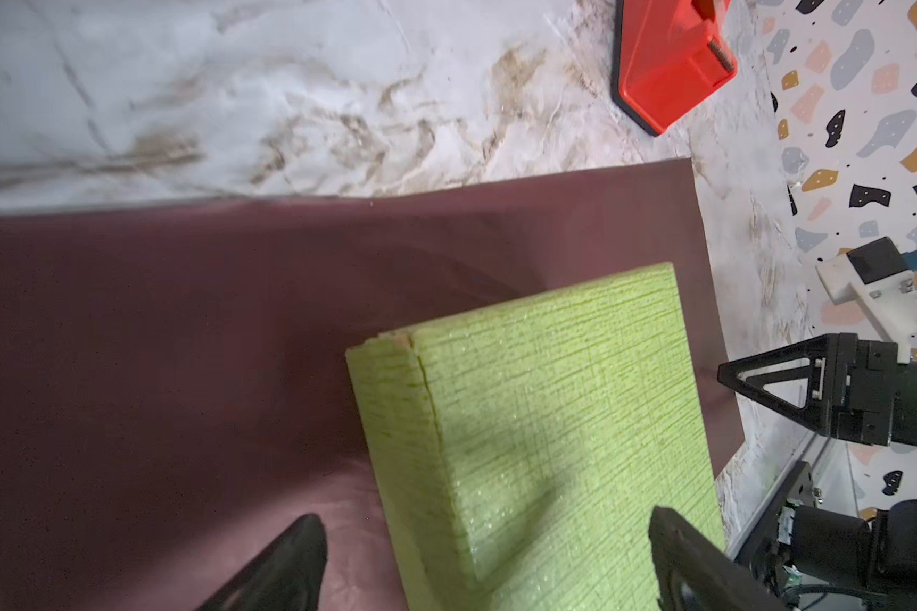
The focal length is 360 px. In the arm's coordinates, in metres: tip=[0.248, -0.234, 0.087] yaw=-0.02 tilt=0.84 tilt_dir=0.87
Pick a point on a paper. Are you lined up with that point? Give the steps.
Paper: at (179, 354)
Spot straight below the gripper: (486, 539)
Gap right in the picture ≈ -0.072 m
Gap up in the picture ≈ 0.048 m
Picture right, in the arm's axes = (cos(yaw), sin(yaw)) = (cos(-0.02), sin(-0.02)) = (1.000, -0.020)
Picture up, in the arm's axes = (-sin(yaw), cos(yaw)) = (0.020, 1.000)
Move = gap right × picture right + gap up × picture up = -0.072 × (1.000, -0.020) + 0.048 × (0.020, 1.000) = (-0.071, 0.049) m
Goal = tip + move = (0.248, -0.234) + (-0.071, 0.049) = (0.177, -0.185) m
Length of the move = √((-0.071)² + 0.049²) = 0.086 m
Lined up (within 0.02 m)? 0.086 ≥ 0.02, so no
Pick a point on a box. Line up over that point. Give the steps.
Box: at (538, 436)
Spot straight below the gripper: (486, 539)
Gap right in the picture ≈ 0.018 m
Gap up in the picture ≈ 0.022 m
Picture right, in the arm's axes = (cos(yaw), sin(yaw)) = (cos(-0.02), sin(-0.02)) = (1.000, -0.020)
Picture up, in the arm's axes = (-sin(yaw), cos(yaw)) = (0.020, 1.000)
Move = gap right × picture right + gap up × picture up = 0.018 × (1.000, -0.020) + 0.022 × (0.020, 1.000) = (0.018, 0.022) m
Goal = tip + move = (0.248, -0.234) + (0.018, 0.022) = (0.266, -0.212) m
Length of the move = √(0.018² + 0.022²) = 0.028 m
Lined up to begin with (within 0.02 m)? 0.028 ≥ 0.02, so no
